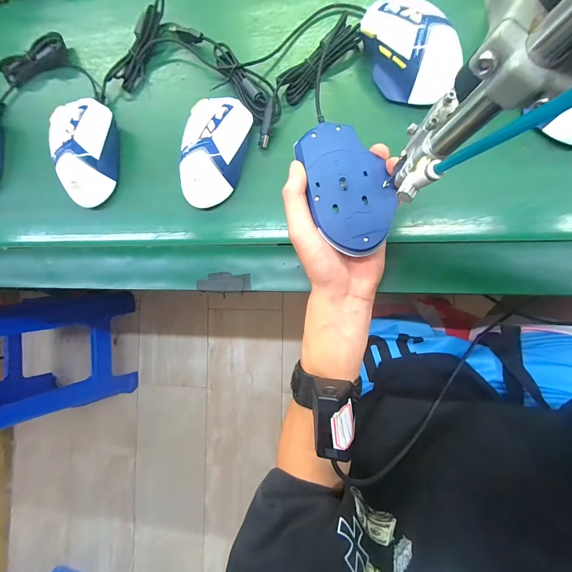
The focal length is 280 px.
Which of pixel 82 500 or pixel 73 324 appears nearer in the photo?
pixel 73 324

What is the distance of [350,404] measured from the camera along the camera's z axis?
0.231 metres

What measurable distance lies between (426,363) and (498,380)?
100 mm

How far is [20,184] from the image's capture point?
40.3 cm

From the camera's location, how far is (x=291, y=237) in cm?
24.2

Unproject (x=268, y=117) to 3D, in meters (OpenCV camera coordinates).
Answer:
(-0.020, -0.186, 0.310)

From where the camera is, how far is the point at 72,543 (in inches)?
53.08

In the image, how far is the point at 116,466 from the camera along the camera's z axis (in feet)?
4.158

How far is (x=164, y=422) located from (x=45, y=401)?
0.441m

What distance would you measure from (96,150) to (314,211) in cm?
28.0

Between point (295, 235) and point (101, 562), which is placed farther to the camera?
point (101, 562)

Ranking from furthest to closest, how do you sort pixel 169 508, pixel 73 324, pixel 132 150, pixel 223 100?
pixel 169 508 → pixel 73 324 → pixel 132 150 → pixel 223 100

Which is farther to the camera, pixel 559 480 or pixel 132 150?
pixel 132 150

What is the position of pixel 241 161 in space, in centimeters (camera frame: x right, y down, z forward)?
(-5.1, -14.2, 31.9)

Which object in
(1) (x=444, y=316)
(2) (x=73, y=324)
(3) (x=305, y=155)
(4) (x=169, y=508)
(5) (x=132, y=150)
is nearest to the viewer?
(3) (x=305, y=155)

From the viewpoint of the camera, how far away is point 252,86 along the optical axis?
0.315 metres

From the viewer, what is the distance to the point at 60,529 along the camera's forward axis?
1349 millimetres

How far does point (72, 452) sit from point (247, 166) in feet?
5.100

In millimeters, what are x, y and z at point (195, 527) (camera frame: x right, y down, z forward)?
(-387, 1033, 1200)

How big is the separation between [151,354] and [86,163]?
3.321 ft

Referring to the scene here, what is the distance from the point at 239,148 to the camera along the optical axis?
31.0 centimetres

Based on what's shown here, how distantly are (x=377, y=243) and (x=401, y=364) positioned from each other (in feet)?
0.922

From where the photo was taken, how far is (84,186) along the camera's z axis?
33.7 centimetres
